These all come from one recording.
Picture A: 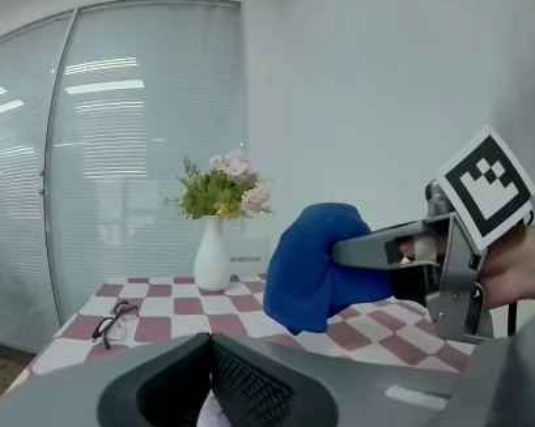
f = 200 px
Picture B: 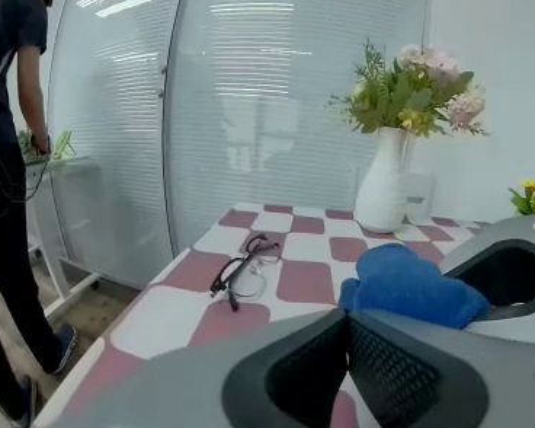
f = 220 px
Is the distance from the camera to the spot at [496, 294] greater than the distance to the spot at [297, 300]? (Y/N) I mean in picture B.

N.

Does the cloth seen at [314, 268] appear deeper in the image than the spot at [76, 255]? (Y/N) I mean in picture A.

N.

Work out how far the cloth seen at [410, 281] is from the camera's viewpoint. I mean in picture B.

3.8 inches.

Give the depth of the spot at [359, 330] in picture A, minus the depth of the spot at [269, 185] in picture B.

-23.8 inches.

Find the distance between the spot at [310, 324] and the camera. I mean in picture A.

7.6 inches.

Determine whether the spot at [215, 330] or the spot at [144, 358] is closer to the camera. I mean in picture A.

The spot at [144, 358].

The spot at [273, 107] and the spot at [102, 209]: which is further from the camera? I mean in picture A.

The spot at [273, 107].

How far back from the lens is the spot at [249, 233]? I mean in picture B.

15.1 inches.

